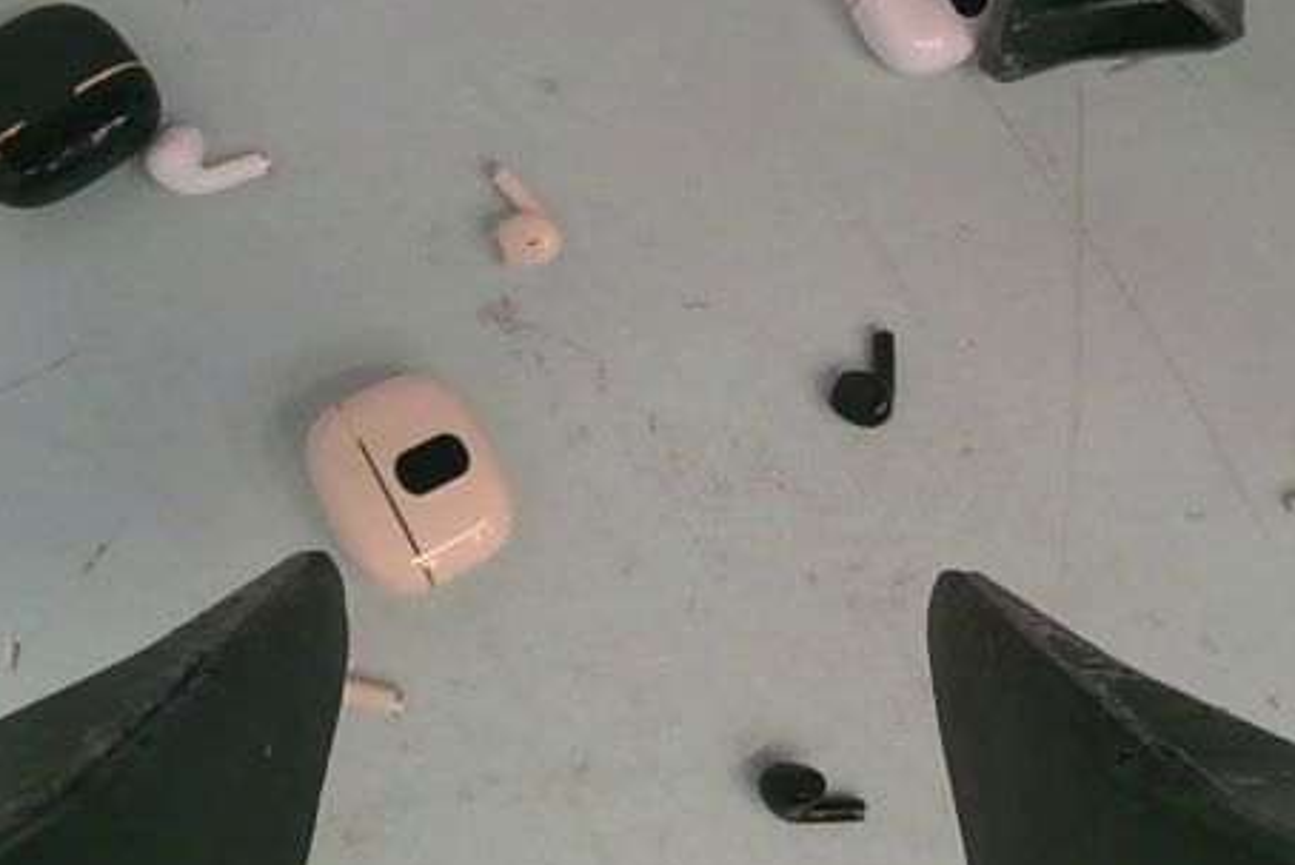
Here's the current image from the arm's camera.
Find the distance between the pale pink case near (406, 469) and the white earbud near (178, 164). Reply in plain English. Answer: Close to 4.2in.
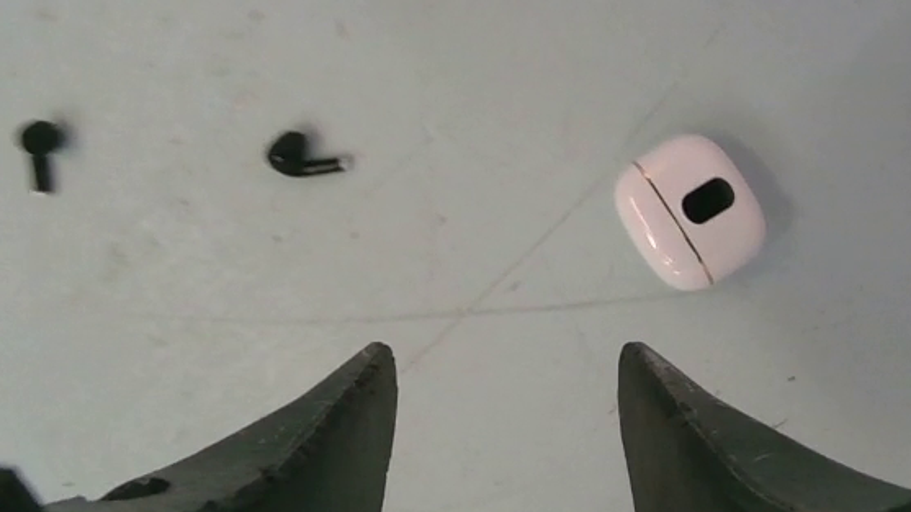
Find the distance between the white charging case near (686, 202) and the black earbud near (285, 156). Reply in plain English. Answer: Close to 6.2in.
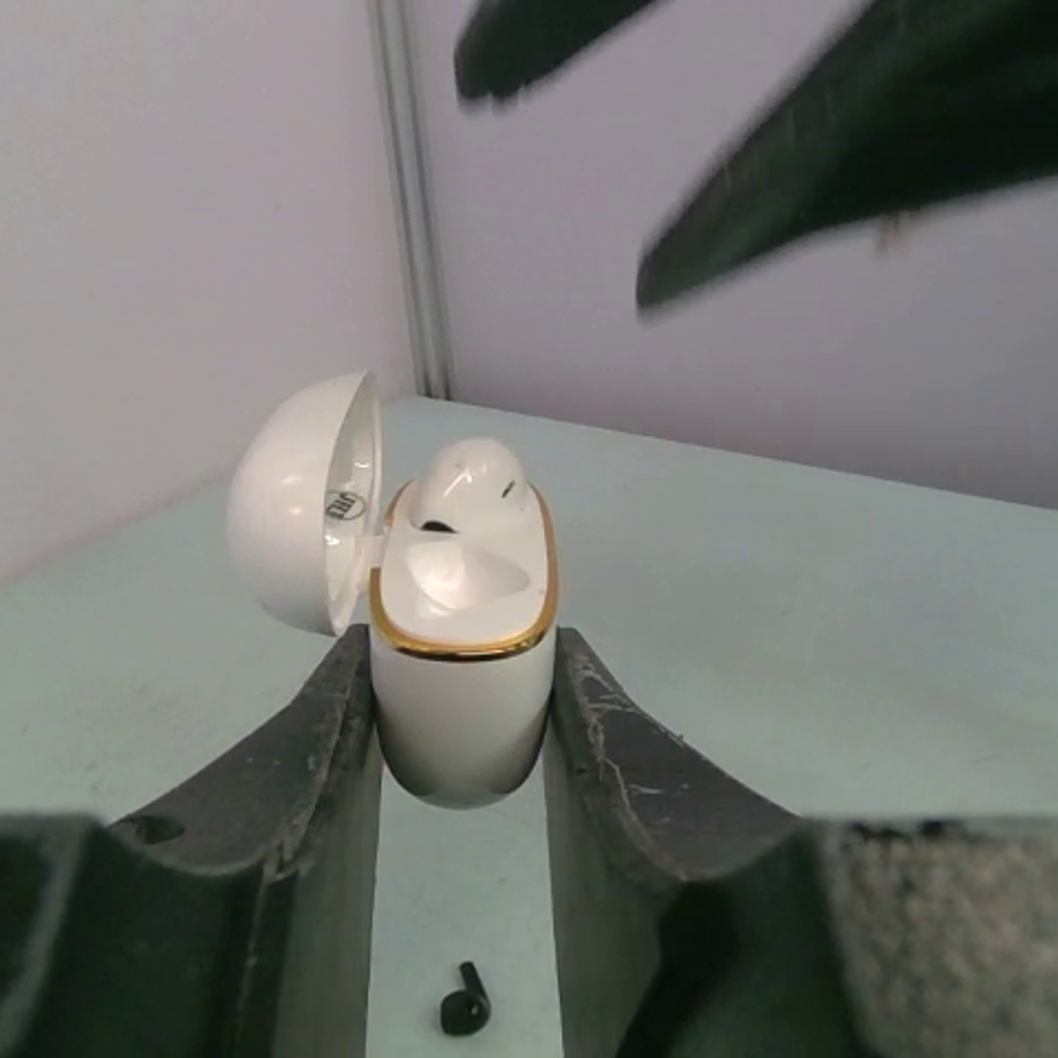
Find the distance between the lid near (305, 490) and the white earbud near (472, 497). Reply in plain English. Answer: Close to 1.1in.
